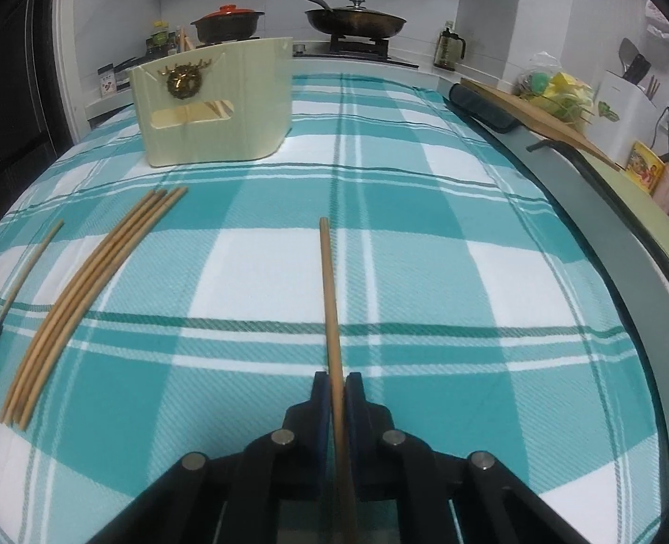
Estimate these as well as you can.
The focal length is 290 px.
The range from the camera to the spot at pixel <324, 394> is 9.9 cm.
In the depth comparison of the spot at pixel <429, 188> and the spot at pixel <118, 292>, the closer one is the spot at pixel <118, 292>.
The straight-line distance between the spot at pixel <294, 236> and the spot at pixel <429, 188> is 13.5 cm.
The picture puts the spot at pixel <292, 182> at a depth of 23.6 cm.
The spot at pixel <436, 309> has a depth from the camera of 15.3 cm.
